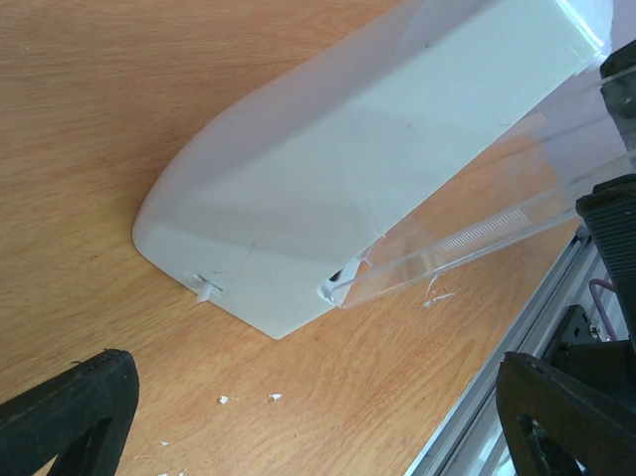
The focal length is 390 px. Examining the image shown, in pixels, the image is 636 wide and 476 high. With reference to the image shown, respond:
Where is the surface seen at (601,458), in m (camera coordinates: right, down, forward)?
(0.044, 0.035, 0.061)

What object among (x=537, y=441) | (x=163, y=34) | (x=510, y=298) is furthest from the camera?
(x=510, y=298)

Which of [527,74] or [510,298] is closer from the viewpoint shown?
[527,74]

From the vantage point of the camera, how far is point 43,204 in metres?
0.186

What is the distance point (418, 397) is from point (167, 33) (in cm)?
31.0

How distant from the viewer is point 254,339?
0.227 meters

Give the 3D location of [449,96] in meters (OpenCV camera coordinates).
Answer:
(0.034, -0.036, 0.100)

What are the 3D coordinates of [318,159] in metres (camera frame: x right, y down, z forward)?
(0.000, -0.025, 0.122)

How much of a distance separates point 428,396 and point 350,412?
75 mm

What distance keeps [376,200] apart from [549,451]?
81 mm

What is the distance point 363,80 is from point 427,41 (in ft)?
0.061

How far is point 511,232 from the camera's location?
125 mm

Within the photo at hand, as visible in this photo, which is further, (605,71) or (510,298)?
(510,298)

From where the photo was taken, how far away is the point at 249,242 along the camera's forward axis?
0.536 feet

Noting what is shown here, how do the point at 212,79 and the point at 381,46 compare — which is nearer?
the point at 381,46

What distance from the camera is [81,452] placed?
8.1 cm

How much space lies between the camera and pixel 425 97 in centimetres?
10.1

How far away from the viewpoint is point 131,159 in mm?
218

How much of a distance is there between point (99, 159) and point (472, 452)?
33.1 cm

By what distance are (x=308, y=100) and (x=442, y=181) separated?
0.048m

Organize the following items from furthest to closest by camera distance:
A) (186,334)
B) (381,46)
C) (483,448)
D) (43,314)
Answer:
(483,448) > (186,334) > (43,314) > (381,46)

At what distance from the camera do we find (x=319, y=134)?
11.6 cm

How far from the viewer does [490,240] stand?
0.429 feet
